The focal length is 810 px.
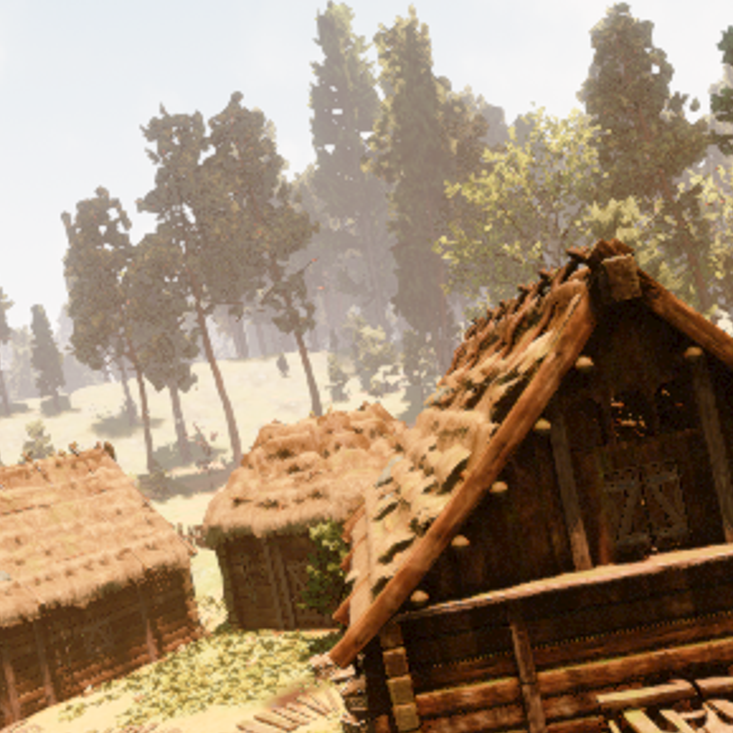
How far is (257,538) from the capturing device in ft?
85.0

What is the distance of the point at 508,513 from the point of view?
37.5 ft

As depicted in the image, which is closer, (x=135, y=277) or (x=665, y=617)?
(x=665, y=617)

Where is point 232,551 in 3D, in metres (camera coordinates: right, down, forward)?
(-4.52, 6.24, 26.43)

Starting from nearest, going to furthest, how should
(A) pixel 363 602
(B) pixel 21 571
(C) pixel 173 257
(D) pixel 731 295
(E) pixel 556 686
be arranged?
(E) pixel 556 686 → (A) pixel 363 602 → (B) pixel 21 571 → (D) pixel 731 295 → (C) pixel 173 257

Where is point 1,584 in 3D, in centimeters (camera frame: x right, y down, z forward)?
(-1153, 692, 2451)

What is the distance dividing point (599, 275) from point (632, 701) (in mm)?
5410

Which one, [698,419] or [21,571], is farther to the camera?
[21,571]

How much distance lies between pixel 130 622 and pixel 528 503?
67.3 feet

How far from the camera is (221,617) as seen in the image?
30563mm

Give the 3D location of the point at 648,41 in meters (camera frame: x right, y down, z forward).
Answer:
(18.04, -20.75, 55.27)

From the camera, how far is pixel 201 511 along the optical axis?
60.3 metres

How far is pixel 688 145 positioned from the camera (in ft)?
162

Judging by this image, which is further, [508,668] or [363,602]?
[363,602]

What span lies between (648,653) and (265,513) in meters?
15.7

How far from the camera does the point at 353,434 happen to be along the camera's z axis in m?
25.6

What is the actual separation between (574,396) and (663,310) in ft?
5.26

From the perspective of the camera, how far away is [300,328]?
79.8 meters

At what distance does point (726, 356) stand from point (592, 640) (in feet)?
13.7

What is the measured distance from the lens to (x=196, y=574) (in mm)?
40356

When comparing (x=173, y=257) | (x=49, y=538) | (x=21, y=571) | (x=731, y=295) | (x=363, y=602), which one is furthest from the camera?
(x=173, y=257)

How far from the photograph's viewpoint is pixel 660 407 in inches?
655

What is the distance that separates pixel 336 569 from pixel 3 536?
488 inches
